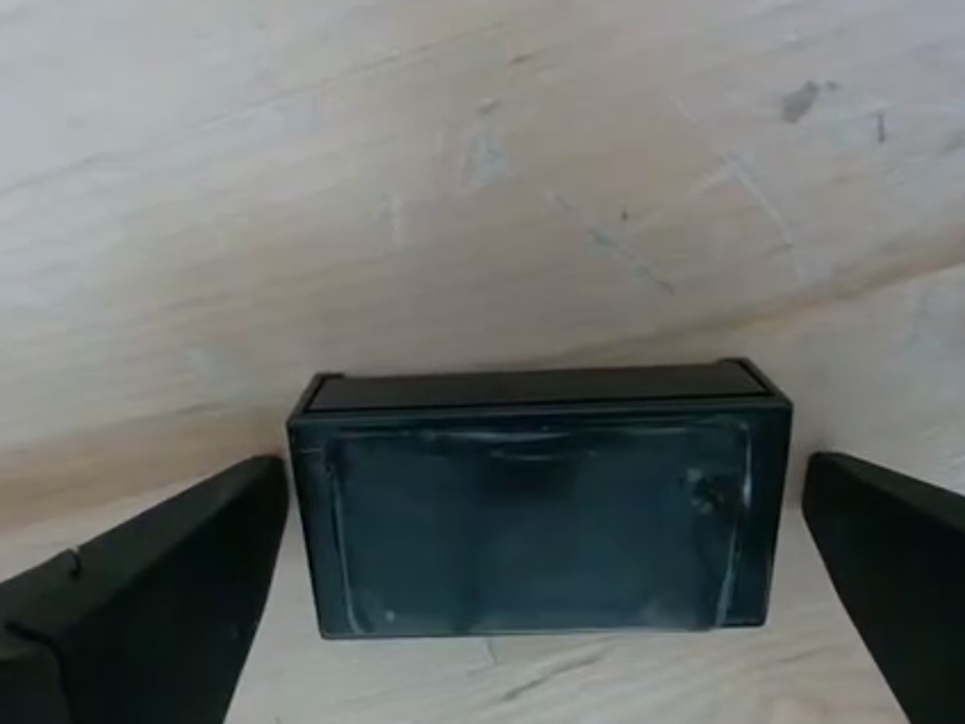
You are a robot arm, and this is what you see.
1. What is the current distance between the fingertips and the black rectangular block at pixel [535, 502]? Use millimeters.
Roughly 16 millimeters.
